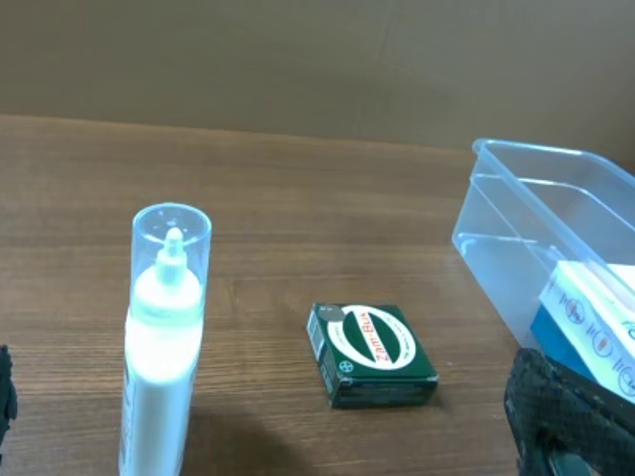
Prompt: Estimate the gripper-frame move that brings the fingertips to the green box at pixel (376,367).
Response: Right by 6.7 cm / down by 15.2 cm / forward by 15.5 cm.

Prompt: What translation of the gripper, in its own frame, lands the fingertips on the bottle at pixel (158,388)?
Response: Left by 3.6 cm / down by 7.0 cm / forward by 6.2 cm.

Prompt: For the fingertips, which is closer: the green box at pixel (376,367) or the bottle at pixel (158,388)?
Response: The bottle.

